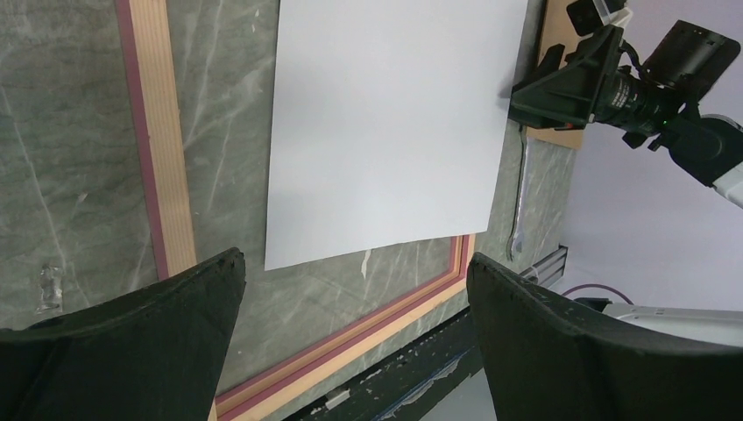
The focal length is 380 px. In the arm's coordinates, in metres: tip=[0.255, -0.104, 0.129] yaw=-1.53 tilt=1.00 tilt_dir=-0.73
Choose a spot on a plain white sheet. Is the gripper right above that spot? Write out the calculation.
Plain white sheet: pixel (395, 67)
Going straight down, the gripper lands at: (215, 207)
Error right in the image ≈ 0.161 m
Error up in the image ≈ 0.096 m
Image right, in the arm's axes = (cos(yaw), sin(yaw)) = (cos(-1.53), sin(-1.53)) = (0.041, -0.999)
Image up, in the arm's axes = (-sin(yaw), cos(yaw)) = (0.999, 0.041)
Move = error right · image right + error up · image up = 0.161 · (0.041, -0.999) + 0.096 · (0.999, 0.041) = (0.103, -0.157) m
New position = tip + move = (0.255, -0.104) + (0.103, -0.157) = (0.358, -0.261) m
Distance to move = √(0.103² + (-0.157)²) = 0.188 m
Lined up (within 0.02 m)? 0.188 ≥ 0.02, so no
